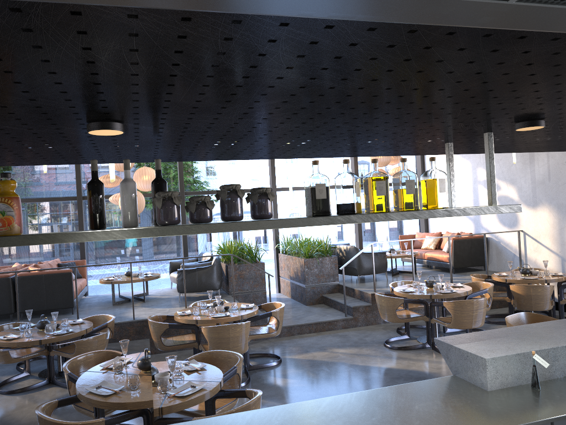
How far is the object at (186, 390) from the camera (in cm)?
343.4
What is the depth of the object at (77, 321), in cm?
614.1
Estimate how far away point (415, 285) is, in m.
7.482
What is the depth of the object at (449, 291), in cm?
674.3
